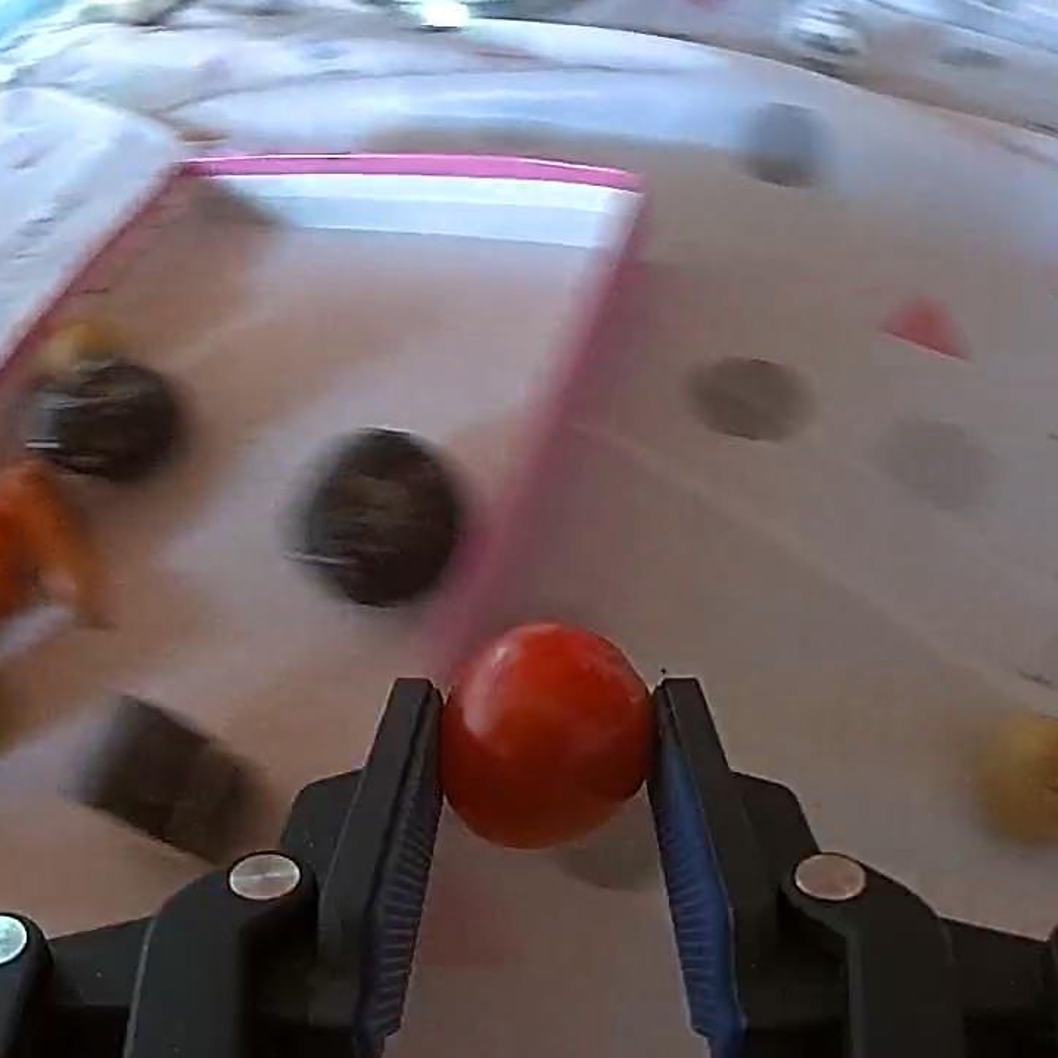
Given the location of the small red tomato-like fruit at (550, 721), what camera-frame translation (left/right, up/down, forward/back) would bring the small yellow fruit at (1033, 768) to it? I need it in mm.
Answer:
97 mm left, 30 mm up, 49 mm back
Is the small red tomato-like fruit at (550, 721) too wide for a parallel gripper with a 40 mm stroke?
Answer:
no
